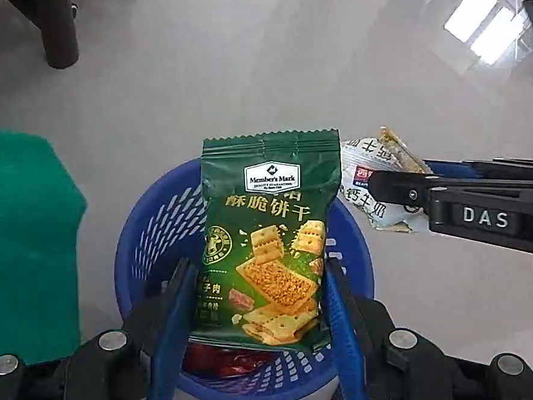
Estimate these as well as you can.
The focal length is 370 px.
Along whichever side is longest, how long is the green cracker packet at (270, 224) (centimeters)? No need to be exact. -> around 7cm
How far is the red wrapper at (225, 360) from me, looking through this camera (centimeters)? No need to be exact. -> around 45cm
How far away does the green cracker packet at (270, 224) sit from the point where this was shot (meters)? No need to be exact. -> around 0.12m
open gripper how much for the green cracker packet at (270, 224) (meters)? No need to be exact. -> around 0.04m
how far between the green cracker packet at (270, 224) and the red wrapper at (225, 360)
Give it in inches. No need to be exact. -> around 16in
